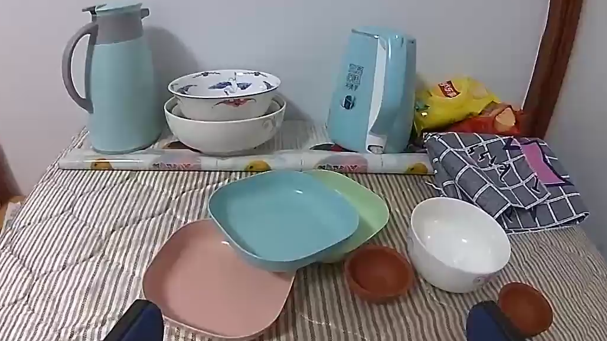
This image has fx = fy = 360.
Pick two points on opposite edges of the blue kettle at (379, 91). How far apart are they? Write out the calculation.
Actual size ≈ 12.9 cm
Edge pixels: (336, 85), (414, 97)
Size in the image = √((414 − 336)² + (97 − 85)²) = 79 px
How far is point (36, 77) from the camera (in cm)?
54.4
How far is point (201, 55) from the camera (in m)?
0.600
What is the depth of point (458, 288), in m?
0.353
